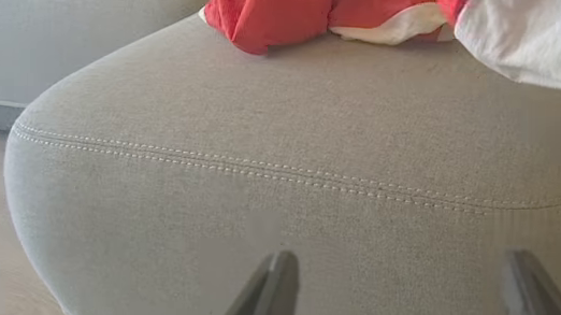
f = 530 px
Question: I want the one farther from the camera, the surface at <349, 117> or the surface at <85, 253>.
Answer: surface at <85, 253>

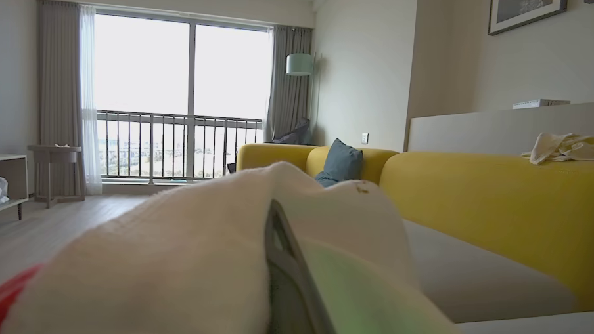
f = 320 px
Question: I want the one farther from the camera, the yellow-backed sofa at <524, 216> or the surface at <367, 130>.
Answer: surface at <367, 130>

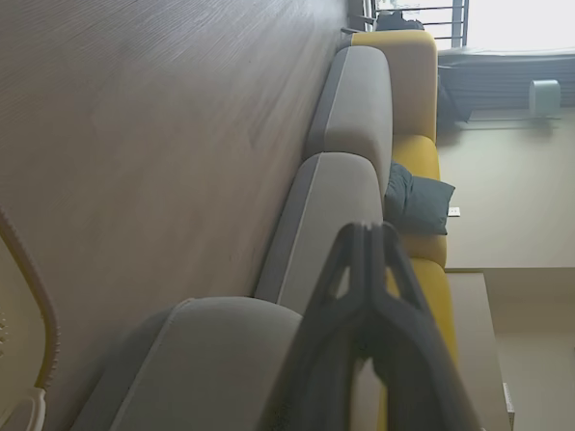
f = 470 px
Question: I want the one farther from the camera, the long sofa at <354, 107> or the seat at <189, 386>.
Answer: long sofa

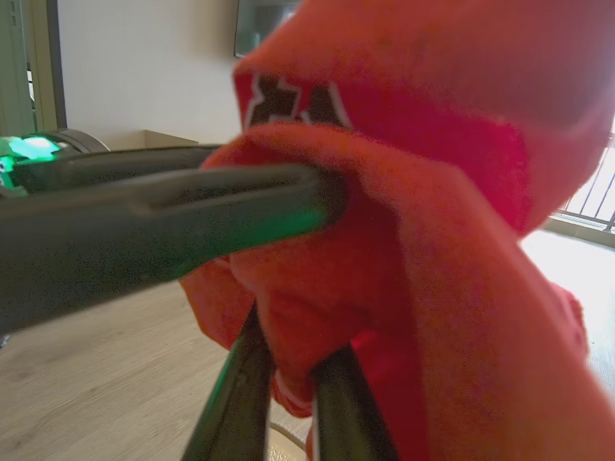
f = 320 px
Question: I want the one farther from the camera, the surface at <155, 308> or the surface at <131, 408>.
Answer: surface at <155, 308>

